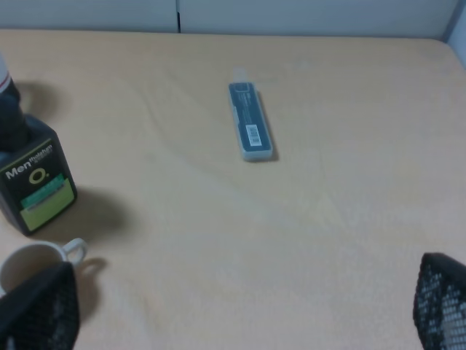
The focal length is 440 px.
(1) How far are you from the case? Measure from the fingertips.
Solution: 0.412 m
